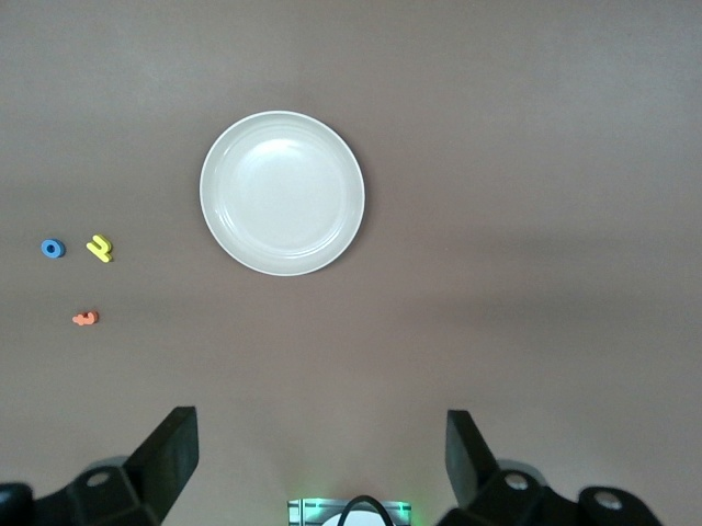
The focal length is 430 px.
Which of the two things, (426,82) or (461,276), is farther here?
(461,276)

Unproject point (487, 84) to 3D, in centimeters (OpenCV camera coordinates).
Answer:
(15.7, -21.1, 49.4)

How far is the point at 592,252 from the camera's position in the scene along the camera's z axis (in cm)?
55.1

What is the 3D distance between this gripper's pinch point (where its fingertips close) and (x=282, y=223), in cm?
40.2

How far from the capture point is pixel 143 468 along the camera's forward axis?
11.3 cm

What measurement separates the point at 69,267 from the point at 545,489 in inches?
25.08

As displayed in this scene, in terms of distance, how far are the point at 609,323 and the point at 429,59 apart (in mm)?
424

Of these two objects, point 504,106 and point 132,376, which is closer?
point 504,106

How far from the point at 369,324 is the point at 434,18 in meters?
0.385

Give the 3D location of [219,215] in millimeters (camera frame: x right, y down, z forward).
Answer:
(-167, -62, 530)

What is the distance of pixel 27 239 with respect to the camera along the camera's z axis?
55.8 cm

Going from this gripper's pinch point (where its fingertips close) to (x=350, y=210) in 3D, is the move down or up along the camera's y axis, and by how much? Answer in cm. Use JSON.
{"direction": "up", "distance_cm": 12.6}

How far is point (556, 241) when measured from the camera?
0.547 metres

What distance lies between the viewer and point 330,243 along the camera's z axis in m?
0.540

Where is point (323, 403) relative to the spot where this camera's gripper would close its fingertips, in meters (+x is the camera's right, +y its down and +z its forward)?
(-0.034, 0.146, 0.461)

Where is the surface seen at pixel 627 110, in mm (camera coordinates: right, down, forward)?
(326, -184, 500)

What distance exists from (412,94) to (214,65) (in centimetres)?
23.5

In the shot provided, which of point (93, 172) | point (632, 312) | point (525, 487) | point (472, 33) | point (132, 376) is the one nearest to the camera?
point (525, 487)

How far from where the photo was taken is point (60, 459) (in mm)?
664

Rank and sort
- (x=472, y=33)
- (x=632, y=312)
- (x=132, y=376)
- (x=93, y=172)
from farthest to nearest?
(x=132, y=376), (x=632, y=312), (x=93, y=172), (x=472, y=33)

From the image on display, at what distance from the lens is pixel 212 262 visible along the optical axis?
22.20 inches

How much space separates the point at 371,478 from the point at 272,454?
0.159 m

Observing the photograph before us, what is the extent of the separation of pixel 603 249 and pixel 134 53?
2.057 ft

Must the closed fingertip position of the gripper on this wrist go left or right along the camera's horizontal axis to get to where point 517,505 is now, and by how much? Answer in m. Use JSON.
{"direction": "right", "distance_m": 0.048}

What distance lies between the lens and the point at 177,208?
1.781ft

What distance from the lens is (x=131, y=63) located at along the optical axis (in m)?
0.492

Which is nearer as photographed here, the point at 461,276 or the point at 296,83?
the point at 296,83
